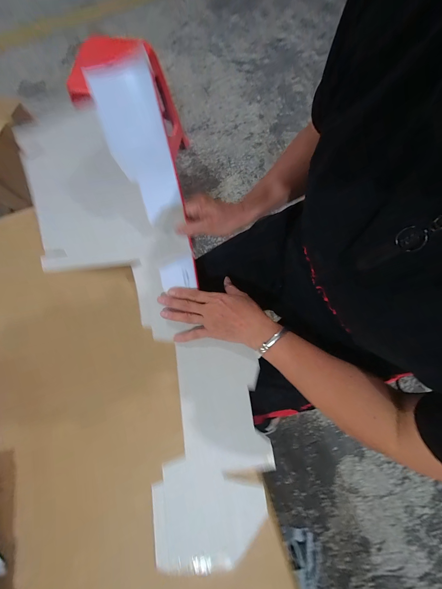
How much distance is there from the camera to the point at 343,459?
36.12 inches

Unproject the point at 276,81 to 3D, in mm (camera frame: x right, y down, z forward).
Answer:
(316, -1228, 1398)

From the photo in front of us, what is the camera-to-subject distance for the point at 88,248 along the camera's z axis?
415mm

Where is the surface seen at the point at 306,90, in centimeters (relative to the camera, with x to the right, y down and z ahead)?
(48.0, -114.3, 136.0)

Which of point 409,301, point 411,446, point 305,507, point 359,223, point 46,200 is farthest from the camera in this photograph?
point 305,507

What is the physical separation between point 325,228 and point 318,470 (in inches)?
39.70

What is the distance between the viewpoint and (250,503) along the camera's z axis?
0.320 m

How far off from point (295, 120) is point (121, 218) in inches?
53.77

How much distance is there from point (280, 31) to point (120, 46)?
1084mm

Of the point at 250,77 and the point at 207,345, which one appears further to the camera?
the point at 250,77

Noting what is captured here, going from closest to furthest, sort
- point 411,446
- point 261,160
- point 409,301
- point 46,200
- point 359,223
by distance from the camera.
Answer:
point 411,446 < point 409,301 < point 359,223 < point 46,200 < point 261,160

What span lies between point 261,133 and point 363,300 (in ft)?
4.422

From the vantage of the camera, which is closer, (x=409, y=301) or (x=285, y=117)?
(x=409, y=301)

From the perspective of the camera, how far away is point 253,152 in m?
1.306

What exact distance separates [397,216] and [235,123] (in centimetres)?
137.4

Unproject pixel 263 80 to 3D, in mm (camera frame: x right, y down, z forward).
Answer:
(246, -1235, 1399)

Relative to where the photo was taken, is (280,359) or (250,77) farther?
(250,77)

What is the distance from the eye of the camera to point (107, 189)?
382mm

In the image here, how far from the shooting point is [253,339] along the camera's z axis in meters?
0.329

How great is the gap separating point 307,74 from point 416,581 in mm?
2381

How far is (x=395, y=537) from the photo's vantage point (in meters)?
0.830

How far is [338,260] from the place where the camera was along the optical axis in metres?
0.349

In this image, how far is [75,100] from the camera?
91.9cm
